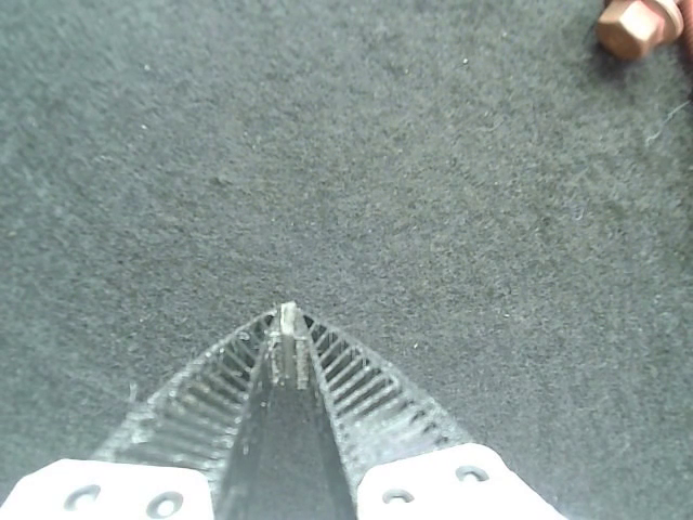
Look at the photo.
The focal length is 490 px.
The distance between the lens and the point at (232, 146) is 0.12 metres.
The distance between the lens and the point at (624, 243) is 0.13 metres.
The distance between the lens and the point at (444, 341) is 0.13 metres.
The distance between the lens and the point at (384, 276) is 0.13 metres.
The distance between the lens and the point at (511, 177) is 0.13 metres.
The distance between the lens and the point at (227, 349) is 0.11 metres.
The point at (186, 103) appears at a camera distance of 0.12 metres.
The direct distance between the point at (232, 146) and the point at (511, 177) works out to 0.07 metres.
